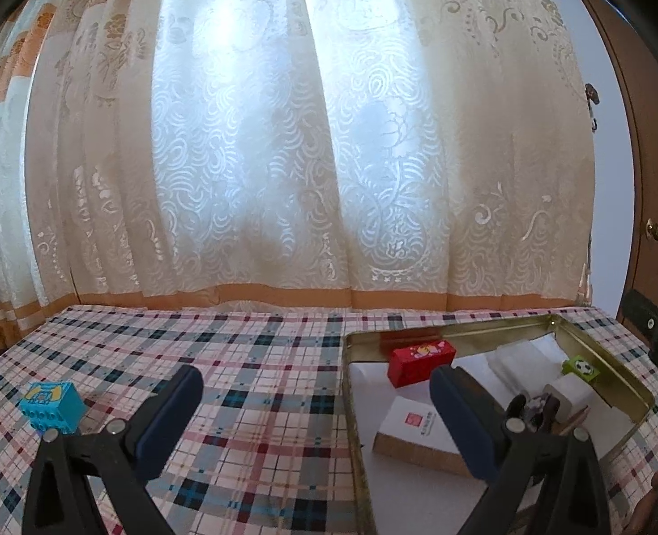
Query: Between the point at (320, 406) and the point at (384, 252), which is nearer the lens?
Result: the point at (320, 406)
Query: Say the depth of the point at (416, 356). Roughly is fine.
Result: around 0.23 m
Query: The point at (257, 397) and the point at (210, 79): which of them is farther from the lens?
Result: the point at (210, 79)
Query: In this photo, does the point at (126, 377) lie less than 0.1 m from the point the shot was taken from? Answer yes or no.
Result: no
